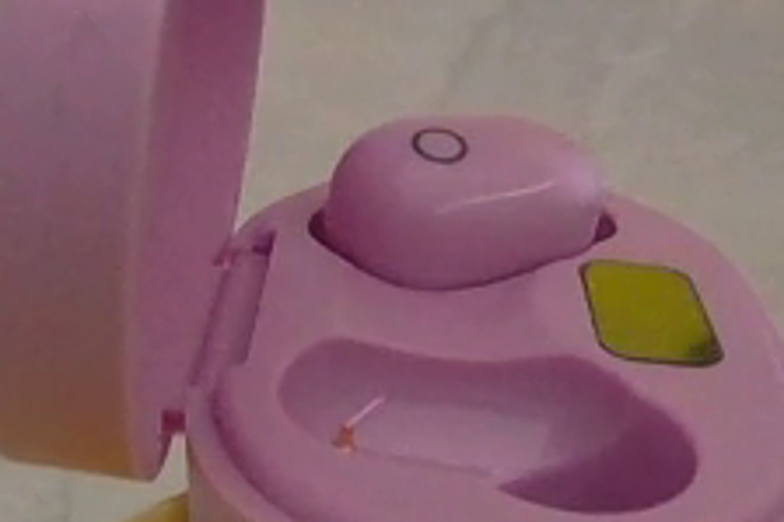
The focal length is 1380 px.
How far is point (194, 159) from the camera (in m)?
0.101
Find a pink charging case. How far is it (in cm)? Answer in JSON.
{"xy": [610, 478], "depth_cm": 8.4}
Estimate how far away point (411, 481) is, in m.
0.072
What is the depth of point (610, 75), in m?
0.628
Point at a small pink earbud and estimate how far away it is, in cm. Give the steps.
Position in the image: (439, 201)
Edge pixels: (327, 204), (603, 204)
Size in pixels = 603 - 327 = 276 px
Physical size: about 2.1 cm
Depth = focal length * physical size / size in pixels = 1380 * 2.1 / 276 = 10.5 cm
